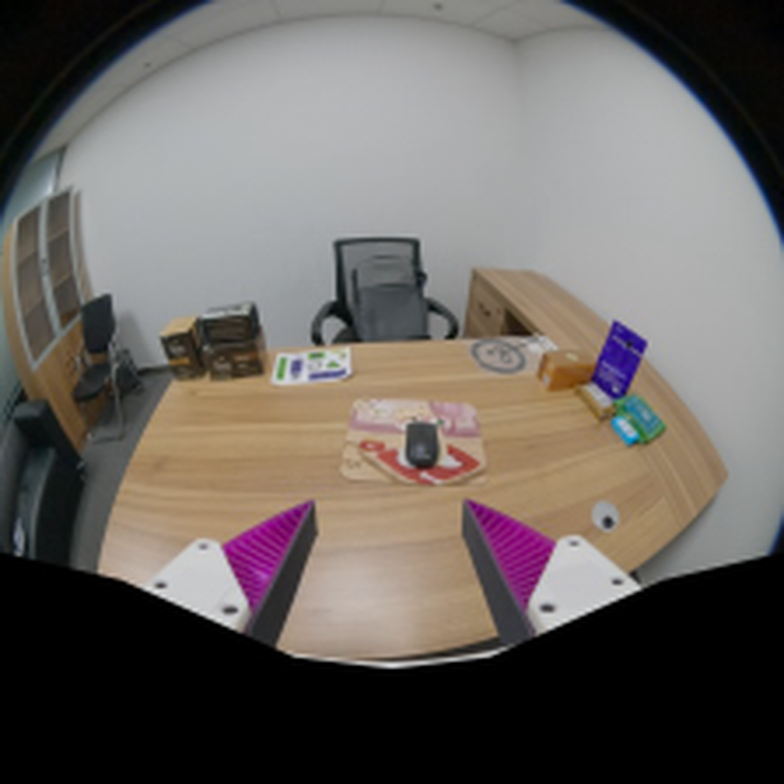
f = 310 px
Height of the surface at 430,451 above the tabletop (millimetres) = 26
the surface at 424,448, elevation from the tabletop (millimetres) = 29
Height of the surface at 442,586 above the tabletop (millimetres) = 0
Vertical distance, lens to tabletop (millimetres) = 437
